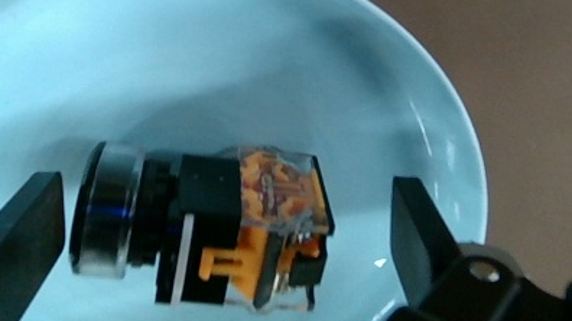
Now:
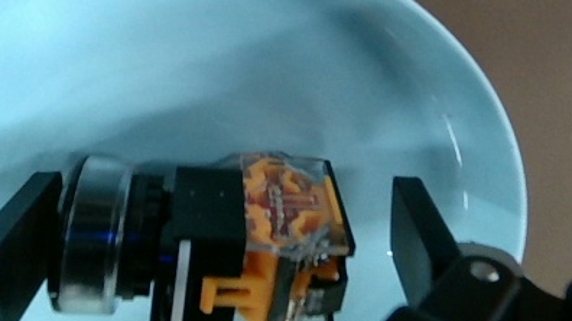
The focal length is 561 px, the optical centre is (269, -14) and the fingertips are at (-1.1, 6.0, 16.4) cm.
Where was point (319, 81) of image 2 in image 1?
[310, 85]
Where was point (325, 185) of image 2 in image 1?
[312, 177]
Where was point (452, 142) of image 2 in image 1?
[425, 143]
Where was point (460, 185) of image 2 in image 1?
[430, 179]
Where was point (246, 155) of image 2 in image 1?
[243, 148]
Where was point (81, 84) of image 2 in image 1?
[103, 79]
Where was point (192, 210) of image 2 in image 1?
[195, 191]
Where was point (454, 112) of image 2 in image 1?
[427, 117]
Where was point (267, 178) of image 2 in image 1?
[261, 168]
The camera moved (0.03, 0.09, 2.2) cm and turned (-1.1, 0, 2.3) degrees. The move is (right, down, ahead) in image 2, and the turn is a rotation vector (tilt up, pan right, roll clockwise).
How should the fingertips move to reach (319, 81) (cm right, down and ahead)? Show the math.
Match in image 1: (310, 85)
Lens distortion: small
With the camera's turn undone = (310, 85) rotated by (1.1, 0, -2.3) degrees = (314, 72)
Disparity in y = 72 - 81 = -9 px, too small to triangulate
Estimated depth ≈ 14.9 cm
Right of the camera = (x - centre x) × depth / focal length = (319 - 269) × 14.9 / 561 = 1.3 cm
Down from the camera = (y - centre y) × depth / focal length = (81 - (-14)) × 14.9 / 561 = 2.5 cm
Offset = (right, down, depth) - fingertips = (1.3, 2.5, 14.9) - (-1.1, 6.0, 16.4) = (2.4, -3.5, -1.5) cm
Between the fingers? no
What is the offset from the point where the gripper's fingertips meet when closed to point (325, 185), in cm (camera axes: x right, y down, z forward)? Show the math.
Match in image 1: (312, 177)
Lens distortion: small
With the camera's turn undone = (312, 177) rotated by (1.1, 0, -2.3) degrees = (319, 163)
Disparity in y = 163 - 185 = -22 px
Pixels from centre = 163 - (-14) = 177 px
Depth = (focal length × move down - pixels from centre × move ahead) / disparity = (561 × 0.09 - 177 × 2.2) / (-22) = (50.49 - 389.4) / (-22) = -338.91 / (-22) = 15.4 cm
Right of the camera = (x - centre x) × depth / focal length = (325 - 269) × 15.4 / 561 = 1.5 cm
Down from the camera = (y - centre y) × depth / focal length = (185 - (-14)) × 15.4 / 561 = 5.5 cm
Offset = (right, down, depth) - fingertips = (1.5, 5.5, 15.4) - (-1.1, 6.0, 16.4) = (2.6, -0.5, -1.0) cm
Between the fingers? maybe
